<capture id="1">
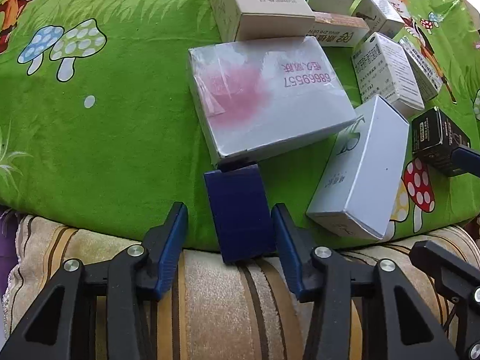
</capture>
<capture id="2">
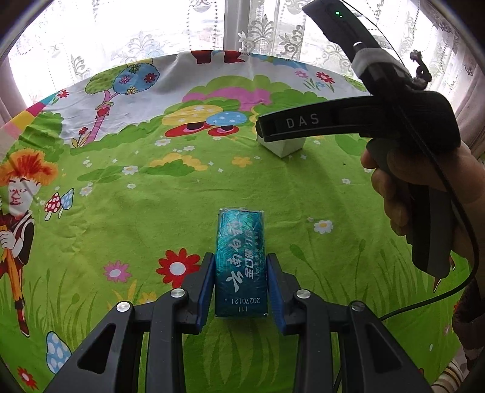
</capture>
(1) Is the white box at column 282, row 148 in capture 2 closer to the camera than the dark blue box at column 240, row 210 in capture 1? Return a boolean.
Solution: False
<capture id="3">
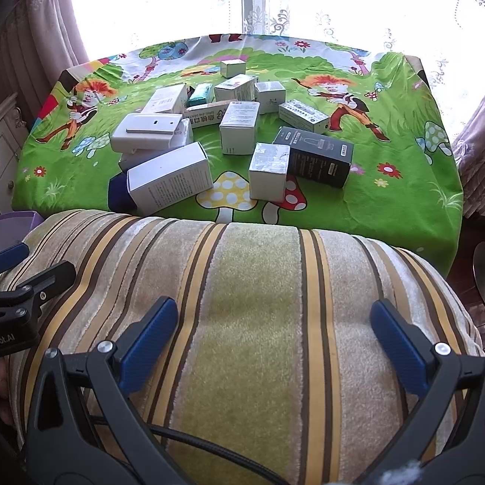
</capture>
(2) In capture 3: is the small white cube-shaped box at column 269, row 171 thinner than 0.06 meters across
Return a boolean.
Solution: True
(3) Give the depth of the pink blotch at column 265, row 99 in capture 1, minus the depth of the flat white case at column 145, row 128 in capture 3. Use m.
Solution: -0.097 meters
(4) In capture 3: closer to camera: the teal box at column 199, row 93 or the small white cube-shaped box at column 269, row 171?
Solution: The small white cube-shaped box
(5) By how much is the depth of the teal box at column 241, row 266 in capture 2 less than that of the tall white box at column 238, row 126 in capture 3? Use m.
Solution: 0.129 meters
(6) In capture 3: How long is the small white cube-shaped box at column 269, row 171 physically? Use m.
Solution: 0.057 meters
